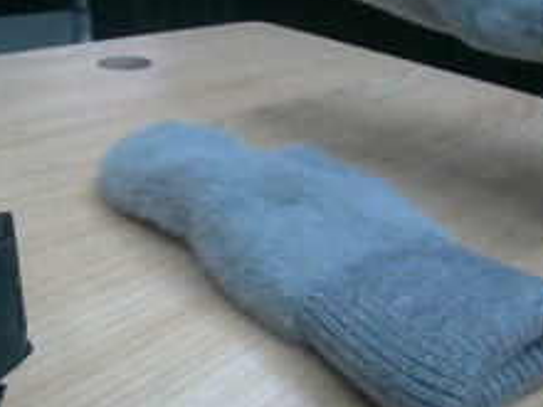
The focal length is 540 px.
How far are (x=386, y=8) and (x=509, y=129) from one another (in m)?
0.169

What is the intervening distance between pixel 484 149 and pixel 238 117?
0.171 m

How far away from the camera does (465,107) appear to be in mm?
447

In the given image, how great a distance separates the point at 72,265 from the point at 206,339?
0.071 meters

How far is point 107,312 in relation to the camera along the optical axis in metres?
0.196

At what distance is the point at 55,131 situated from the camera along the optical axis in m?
0.339

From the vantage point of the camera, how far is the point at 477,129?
40.7cm

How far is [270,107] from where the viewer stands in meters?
0.411

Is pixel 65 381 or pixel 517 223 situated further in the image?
pixel 517 223

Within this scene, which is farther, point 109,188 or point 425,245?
point 109,188

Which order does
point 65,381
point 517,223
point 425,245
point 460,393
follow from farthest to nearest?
1. point 517,223
2. point 425,245
3. point 65,381
4. point 460,393

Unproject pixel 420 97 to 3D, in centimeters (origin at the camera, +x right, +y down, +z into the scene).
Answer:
(12.5, -9.0, 46.5)

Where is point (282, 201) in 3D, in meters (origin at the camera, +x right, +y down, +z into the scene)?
(0.004, -0.001, 0.227)

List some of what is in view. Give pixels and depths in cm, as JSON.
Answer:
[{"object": "flat mitten", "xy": [329, 265], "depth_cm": 19.1}]

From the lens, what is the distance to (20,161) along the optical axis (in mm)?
300

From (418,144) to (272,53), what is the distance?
240mm

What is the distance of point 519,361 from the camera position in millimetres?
167

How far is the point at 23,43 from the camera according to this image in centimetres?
132.6
